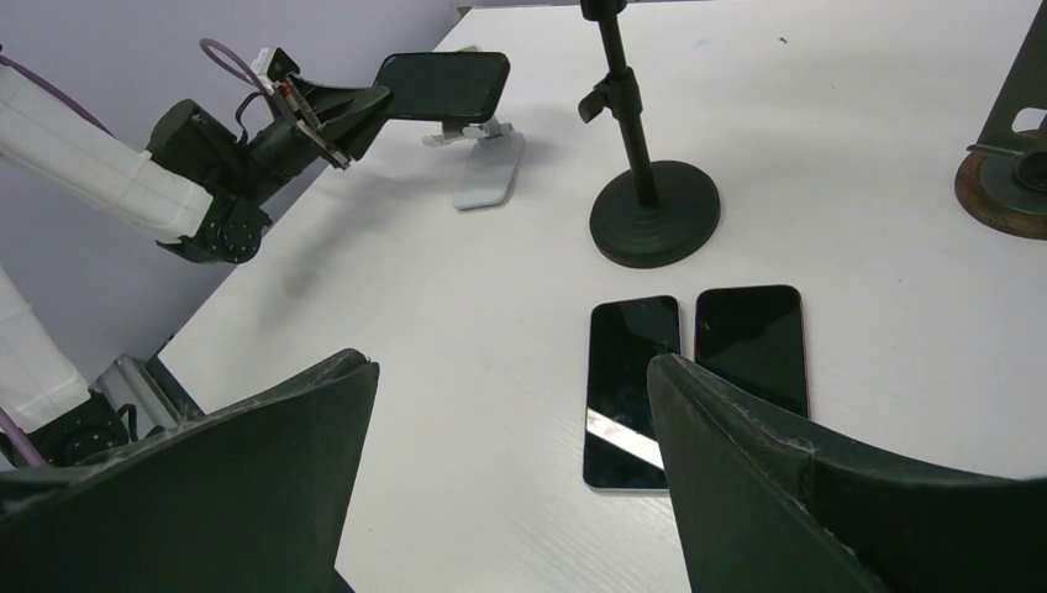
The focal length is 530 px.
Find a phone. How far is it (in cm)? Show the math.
Position in the image: (634, 330)
Edges: (626, 489), (637, 299)
Size in the image = √((637 - 626)² + (489 - 299)²) = 190 px
Actual size ≈ 14.4 cm
Distance from the camera = focal length × actual size / size in the image = 530 × 14.4 / 190 = 40.2 cm
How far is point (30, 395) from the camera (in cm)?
40.4
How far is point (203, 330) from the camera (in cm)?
67.1
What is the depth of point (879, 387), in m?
0.325
